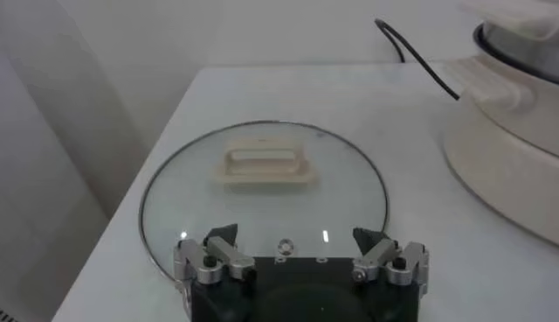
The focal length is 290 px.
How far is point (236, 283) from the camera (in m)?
0.145
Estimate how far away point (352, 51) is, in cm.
60.1
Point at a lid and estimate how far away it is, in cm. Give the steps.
Pixel: (309, 212)
Edges: (141, 207), (381, 180)
Apparent span = √((381 - 141)² + (207 - 180)²) = 242 px
Physical span ≈ 27.1 cm
Distance from the camera = focal length × physical span / apparent span = 290 × 27.1 / 242 = 32.5 cm
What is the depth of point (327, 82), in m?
0.541
